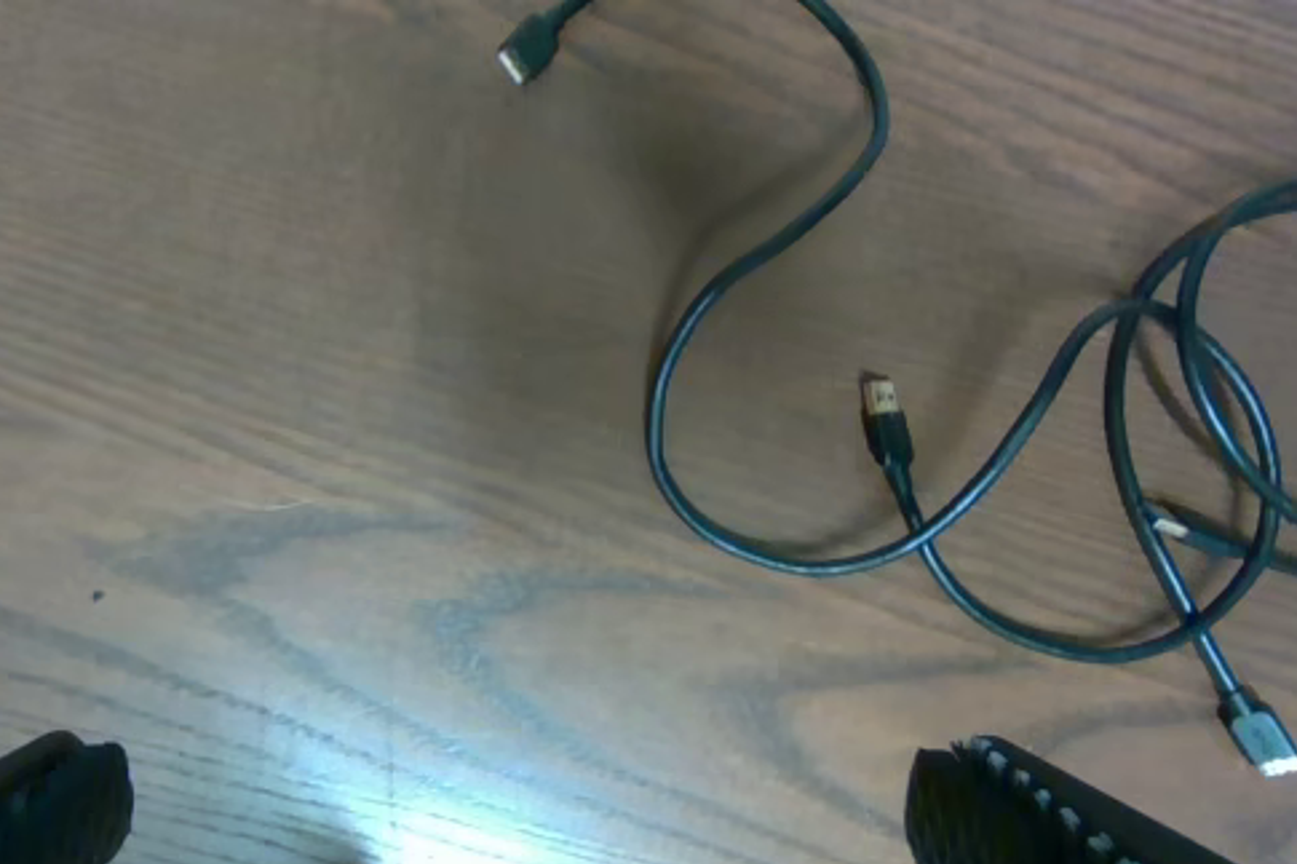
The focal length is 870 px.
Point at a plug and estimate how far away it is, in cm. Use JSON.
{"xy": [1250, 718], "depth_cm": 31.4}
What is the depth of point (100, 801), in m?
0.093
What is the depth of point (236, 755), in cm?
30.6
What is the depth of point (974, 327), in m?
0.330
